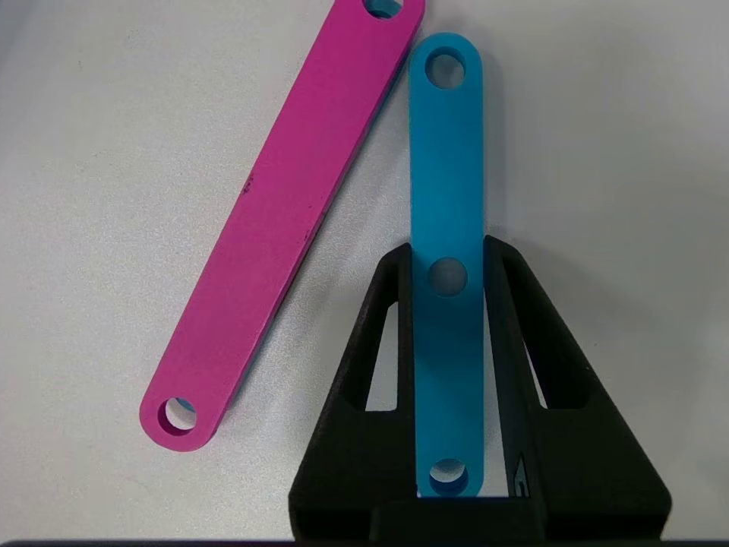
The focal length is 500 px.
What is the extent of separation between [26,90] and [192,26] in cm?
4.5

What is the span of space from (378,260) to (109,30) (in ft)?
0.289

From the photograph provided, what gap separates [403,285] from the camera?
0.112m

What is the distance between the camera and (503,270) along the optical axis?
11.1 centimetres

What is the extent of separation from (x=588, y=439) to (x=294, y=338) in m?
0.078

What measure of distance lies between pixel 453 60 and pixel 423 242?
0.047m

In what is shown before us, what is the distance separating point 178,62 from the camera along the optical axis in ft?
0.421

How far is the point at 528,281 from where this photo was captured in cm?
10.9

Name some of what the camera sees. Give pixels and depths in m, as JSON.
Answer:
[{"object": "short blue strip", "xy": [447, 251], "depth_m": 0.119}]

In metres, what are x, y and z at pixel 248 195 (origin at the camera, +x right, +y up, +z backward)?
(-0.027, 0.019, -0.121)

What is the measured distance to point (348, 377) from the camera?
0.093 m

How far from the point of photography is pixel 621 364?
0.125m

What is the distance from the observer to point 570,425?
0.077 meters

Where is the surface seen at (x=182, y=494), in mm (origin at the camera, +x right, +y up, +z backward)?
(-48, -59, -136)

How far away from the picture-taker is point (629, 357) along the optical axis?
0.409ft
